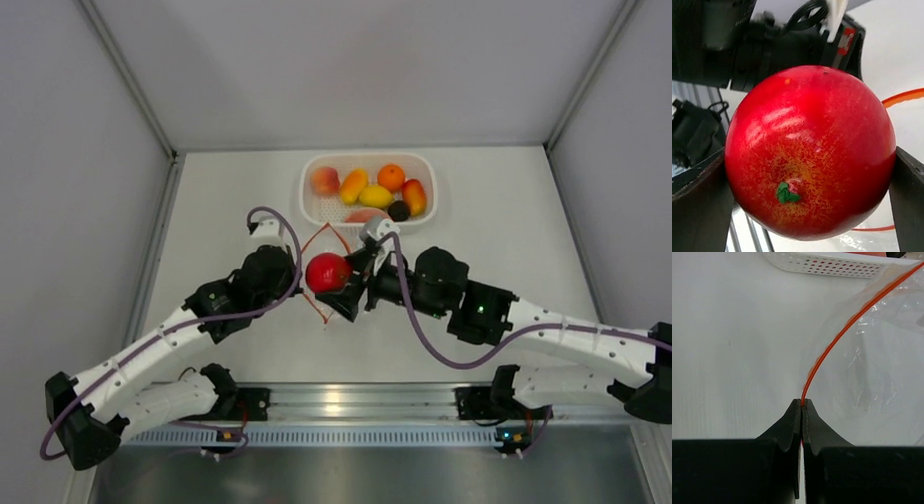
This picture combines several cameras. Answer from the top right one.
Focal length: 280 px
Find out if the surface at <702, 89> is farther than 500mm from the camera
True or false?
True.

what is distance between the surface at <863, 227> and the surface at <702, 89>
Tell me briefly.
Around 453mm.

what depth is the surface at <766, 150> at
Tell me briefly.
Around 103mm.

